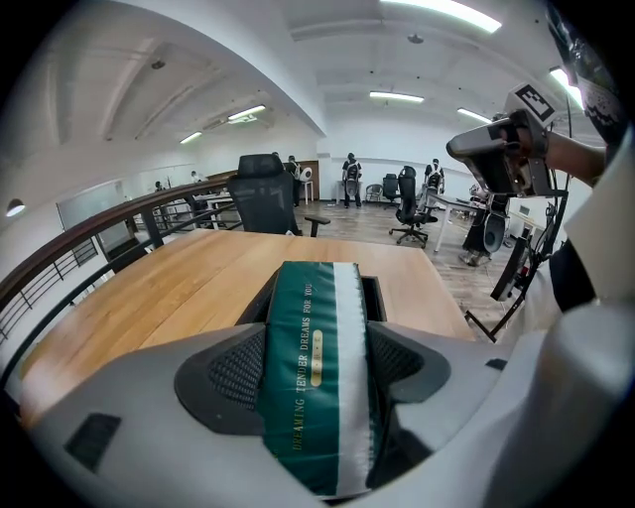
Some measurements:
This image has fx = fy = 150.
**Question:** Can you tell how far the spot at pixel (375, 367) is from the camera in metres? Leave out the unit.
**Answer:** 0.070

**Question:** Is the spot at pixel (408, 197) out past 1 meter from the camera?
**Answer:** yes

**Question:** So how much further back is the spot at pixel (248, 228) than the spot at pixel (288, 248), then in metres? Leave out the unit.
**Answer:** 0.600

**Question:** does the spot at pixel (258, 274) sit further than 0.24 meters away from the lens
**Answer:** yes

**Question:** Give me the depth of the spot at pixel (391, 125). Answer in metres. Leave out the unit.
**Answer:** 3.343

